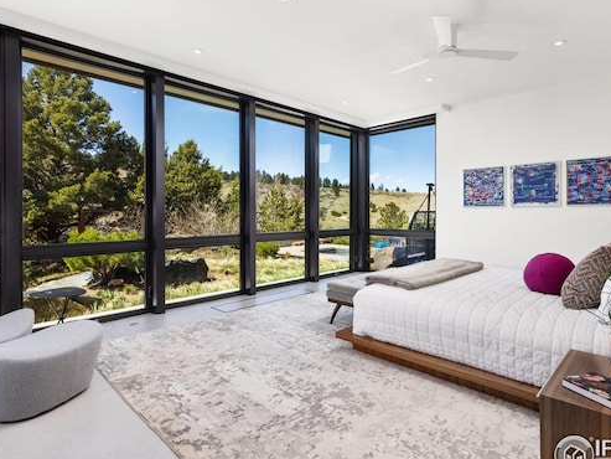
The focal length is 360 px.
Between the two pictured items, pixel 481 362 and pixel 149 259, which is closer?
pixel 481 362

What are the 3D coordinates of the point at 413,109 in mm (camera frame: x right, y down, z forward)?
(1789, -1980, 5926)

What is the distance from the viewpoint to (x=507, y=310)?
2.34 metres

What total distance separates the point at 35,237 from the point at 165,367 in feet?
6.62

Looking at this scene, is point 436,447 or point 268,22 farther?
point 268,22

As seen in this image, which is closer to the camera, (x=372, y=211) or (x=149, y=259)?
(x=149, y=259)

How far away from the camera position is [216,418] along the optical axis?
81.0 inches

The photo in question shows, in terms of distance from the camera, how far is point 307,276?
621cm

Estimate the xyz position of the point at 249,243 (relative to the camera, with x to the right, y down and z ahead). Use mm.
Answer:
(-811, 210, 5212)

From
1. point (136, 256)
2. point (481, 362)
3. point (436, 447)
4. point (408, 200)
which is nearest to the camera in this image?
point (436, 447)

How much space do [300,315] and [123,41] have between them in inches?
135

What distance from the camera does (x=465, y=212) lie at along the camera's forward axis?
546cm

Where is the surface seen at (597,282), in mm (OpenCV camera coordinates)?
(1908, 344, 2303)

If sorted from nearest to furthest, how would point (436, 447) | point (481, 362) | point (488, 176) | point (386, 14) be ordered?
point (436, 447), point (481, 362), point (386, 14), point (488, 176)

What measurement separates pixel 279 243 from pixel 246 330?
92.9 inches

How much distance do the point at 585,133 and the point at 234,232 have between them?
4.72 metres

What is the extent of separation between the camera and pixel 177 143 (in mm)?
4587

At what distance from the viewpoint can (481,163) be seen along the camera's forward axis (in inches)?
208

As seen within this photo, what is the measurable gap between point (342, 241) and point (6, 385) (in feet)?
18.0

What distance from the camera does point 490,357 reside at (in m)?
2.24

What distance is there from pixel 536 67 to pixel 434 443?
13.7 feet

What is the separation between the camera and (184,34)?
350 cm

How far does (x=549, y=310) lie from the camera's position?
7.61 ft
